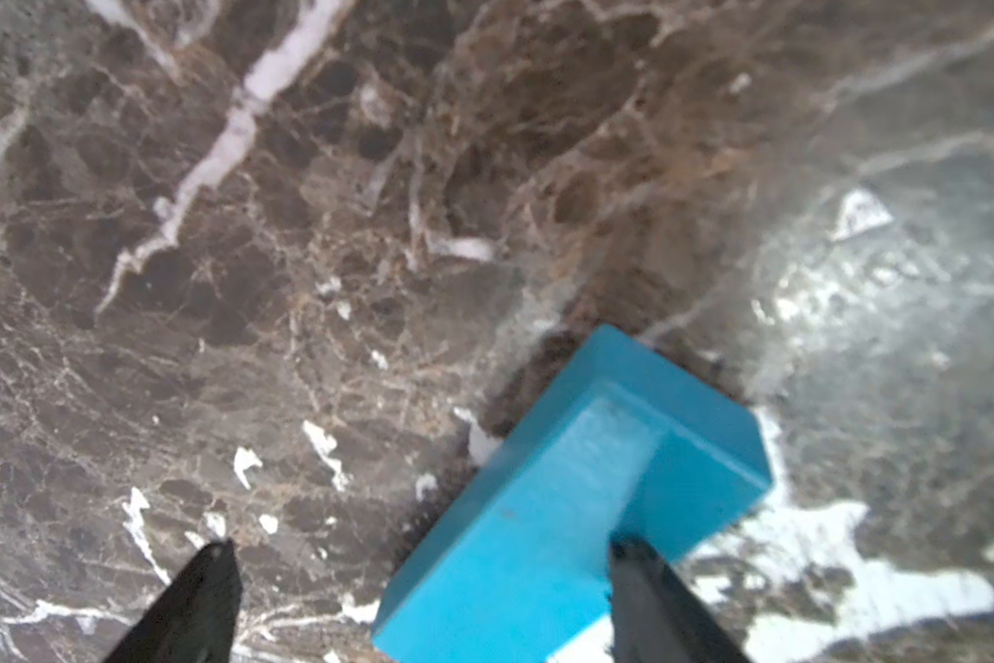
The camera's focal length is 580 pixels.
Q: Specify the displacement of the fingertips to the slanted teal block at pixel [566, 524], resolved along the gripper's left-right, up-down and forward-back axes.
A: Shift 2.3 cm right, 0.7 cm up and 0.4 cm forward.
